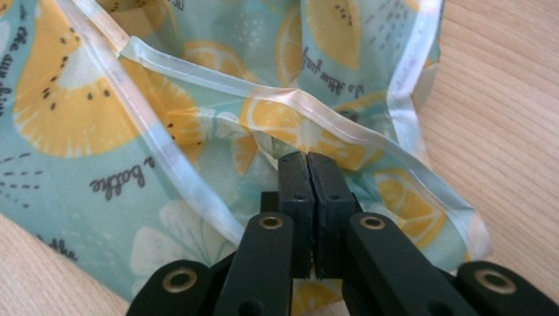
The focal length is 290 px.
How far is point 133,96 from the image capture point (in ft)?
0.34

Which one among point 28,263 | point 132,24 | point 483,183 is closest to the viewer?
point 28,263

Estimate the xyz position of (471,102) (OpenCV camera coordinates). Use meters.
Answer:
(0.088, -0.025, 0.129)

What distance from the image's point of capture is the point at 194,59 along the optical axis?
0.440 feet

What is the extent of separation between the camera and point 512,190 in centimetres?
11.4

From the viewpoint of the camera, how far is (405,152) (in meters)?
0.09

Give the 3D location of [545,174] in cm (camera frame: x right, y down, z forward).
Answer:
(10.9, 0.7, 11.6)

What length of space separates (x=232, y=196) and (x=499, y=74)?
0.14 m

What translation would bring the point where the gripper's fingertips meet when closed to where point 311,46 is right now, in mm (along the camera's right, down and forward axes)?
(6, -56, 15)

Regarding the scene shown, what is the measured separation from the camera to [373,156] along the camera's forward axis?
96 millimetres

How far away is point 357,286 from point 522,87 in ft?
0.43

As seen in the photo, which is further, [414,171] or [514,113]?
[514,113]

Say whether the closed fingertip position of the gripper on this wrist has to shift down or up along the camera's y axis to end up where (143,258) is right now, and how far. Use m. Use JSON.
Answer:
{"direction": "down", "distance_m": 0.026}

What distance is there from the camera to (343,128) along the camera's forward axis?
98 mm

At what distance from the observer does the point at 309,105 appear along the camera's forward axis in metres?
0.10

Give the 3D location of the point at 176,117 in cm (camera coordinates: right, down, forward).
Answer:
(-3.7, -1.4, 10.3)

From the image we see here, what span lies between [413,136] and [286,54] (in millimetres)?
63

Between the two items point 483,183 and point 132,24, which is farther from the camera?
point 132,24

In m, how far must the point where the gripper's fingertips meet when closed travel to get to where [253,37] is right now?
0.06

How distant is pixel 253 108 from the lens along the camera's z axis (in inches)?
4.07

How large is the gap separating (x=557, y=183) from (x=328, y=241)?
0.11m

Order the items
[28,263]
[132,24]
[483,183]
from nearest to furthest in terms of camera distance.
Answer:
[28,263] → [483,183] → [132,24]

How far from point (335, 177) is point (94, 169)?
0.261ft

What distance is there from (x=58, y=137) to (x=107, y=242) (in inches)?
1.70

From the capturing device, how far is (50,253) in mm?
93

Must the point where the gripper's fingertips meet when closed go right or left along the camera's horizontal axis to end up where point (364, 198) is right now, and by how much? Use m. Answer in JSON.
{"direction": "right", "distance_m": 0.020}
